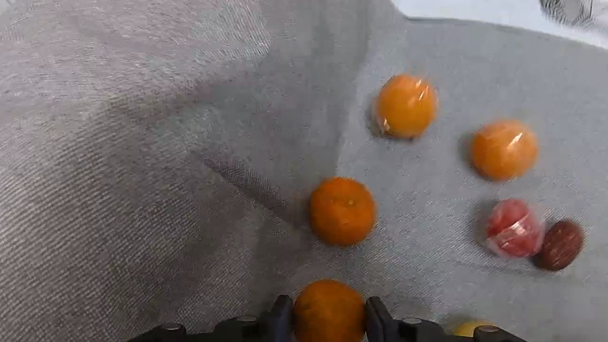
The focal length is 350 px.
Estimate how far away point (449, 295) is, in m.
0.177
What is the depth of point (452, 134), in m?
0.213
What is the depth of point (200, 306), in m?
0.121
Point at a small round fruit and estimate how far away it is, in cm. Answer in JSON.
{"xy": [408, 101], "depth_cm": 19.3}
